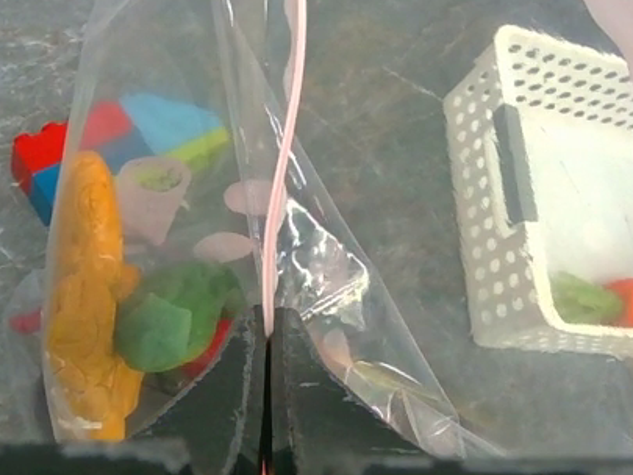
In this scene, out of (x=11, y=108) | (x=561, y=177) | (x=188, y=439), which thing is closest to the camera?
(x=188, y=439)

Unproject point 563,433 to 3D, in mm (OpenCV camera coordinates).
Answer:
(165, 132, 462)

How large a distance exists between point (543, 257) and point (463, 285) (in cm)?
6.8

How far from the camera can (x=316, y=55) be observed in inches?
19.19

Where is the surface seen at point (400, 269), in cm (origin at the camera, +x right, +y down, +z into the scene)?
(5.5, 2.1, 45.2)

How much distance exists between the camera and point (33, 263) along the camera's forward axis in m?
0.351

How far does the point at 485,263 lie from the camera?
482mm

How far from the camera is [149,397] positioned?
17.1cm

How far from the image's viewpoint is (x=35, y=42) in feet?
1.300

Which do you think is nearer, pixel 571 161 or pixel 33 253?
pixel 33 253

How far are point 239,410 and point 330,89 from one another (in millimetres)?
413

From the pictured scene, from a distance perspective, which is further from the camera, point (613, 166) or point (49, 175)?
point (613, 166)

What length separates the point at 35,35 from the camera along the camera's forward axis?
398 millimetres

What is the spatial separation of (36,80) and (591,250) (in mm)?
410

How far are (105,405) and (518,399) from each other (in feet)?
1.125

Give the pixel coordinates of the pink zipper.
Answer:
[289, 82]

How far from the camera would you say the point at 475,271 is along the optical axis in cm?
47.6

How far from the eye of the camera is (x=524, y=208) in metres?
0.507
